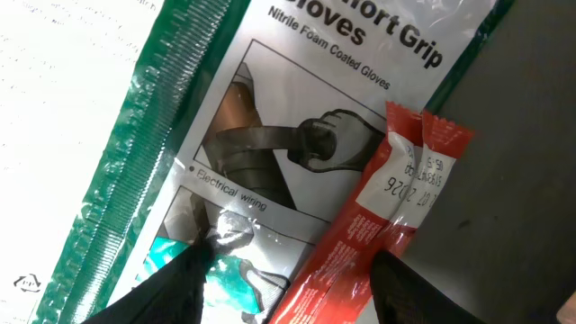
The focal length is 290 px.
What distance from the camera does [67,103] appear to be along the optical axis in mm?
82

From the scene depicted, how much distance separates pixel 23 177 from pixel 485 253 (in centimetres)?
15.1

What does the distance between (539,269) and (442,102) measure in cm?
6.9

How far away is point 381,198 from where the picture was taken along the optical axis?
8.6 cm

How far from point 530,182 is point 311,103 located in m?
0.077

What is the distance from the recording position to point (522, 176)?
95mm

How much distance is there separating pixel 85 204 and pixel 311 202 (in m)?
0.071

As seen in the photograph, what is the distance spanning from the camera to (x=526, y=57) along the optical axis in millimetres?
88

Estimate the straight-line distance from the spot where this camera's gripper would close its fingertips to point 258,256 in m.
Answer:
0.010

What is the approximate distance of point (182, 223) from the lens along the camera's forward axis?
0.092 metres

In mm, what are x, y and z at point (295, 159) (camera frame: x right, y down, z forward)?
(2, -1, 89)

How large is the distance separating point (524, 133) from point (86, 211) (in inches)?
5.53

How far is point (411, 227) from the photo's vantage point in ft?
0.289

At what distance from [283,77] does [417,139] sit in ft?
0.140

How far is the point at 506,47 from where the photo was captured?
8.7 cm

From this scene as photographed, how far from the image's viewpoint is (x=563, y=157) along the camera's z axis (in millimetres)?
94

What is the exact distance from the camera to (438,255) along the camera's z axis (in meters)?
0.102

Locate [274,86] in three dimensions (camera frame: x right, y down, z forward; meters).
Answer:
(-0.004, -0.021, 0.083)

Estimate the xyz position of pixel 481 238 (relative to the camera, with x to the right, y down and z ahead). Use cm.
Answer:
(6.6, 2.6, 10.0)

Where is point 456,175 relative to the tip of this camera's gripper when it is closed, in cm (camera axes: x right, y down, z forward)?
(5.6, -2.9, 0.0)

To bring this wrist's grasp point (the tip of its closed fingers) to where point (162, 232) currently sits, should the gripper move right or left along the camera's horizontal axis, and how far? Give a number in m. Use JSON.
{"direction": "left", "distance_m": 0.040}
